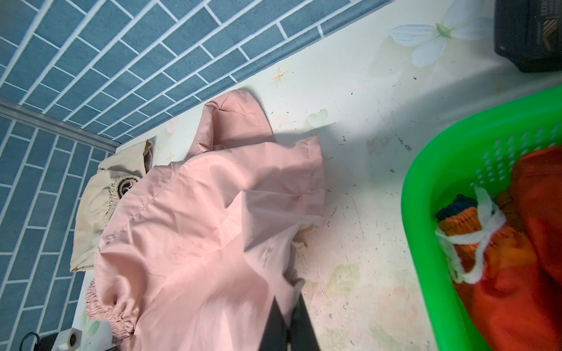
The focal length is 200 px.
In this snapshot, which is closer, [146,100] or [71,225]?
[146,100]

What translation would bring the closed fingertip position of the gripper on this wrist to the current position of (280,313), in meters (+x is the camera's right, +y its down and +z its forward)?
(-0.001, -0.004, -0.019)

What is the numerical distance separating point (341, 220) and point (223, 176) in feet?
0.564

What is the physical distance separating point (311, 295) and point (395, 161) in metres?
0.191

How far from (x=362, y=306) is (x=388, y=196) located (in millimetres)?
123

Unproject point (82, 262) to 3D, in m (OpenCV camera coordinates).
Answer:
(-0.530, 0.195, 0.515)

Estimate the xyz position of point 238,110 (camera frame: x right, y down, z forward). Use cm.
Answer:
(-9.2, -13.3, 39.2)

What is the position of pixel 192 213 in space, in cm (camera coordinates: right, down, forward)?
(-13.5, 4.3, 28.6)

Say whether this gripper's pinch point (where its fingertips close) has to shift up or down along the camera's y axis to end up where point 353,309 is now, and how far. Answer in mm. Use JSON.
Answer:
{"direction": "down", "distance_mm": 86}

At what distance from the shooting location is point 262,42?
390 mm

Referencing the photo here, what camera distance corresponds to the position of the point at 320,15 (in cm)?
34.9

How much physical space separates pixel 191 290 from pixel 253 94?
343mm

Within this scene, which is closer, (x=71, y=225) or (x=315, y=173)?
(x=315, y=173)

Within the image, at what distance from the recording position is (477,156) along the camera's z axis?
135mm

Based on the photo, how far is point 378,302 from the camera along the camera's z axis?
0.217 meters

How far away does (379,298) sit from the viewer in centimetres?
21.8

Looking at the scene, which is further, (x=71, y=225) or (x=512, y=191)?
(x=71, y=225)

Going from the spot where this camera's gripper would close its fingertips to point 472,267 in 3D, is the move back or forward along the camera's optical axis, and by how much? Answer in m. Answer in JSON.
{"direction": "forward", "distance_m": 0.044}

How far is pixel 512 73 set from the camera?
0.214 metres

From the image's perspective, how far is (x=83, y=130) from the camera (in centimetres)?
63.0

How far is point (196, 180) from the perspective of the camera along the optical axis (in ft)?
0.947

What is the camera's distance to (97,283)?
268 mm

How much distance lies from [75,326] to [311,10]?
2.882 ft

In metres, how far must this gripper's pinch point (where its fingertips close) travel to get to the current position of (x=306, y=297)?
0.185

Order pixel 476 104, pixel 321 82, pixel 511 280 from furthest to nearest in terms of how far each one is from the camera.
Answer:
pixel 321 82 → pixel 476 104 → pixel 511 280

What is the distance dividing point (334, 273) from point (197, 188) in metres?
0.217

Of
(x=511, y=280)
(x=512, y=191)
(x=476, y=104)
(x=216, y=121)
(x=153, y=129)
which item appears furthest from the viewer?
(x=153, y=129)
